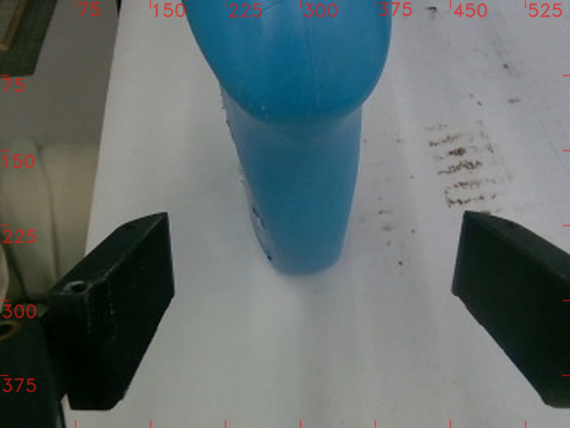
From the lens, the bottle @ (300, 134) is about 11.1 cm away.
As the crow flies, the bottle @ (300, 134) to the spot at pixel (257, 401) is 14.4 cm.
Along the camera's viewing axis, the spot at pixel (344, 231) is 17.8 cm out.
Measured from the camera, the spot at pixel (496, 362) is 19.5 cm away.
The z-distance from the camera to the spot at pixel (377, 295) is 21.3 cm.
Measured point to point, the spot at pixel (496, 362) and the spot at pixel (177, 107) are 25.4 cm apart.
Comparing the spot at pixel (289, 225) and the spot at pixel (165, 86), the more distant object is the spot at pixel (165, 86).
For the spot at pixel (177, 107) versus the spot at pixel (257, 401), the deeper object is the spot at pixel (177, 107).
